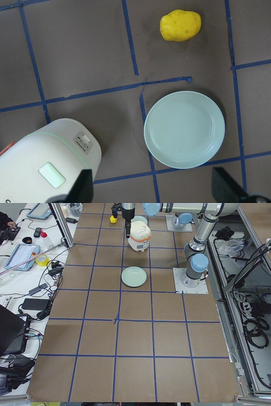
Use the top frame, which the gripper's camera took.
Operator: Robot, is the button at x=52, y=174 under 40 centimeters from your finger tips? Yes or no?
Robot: yes
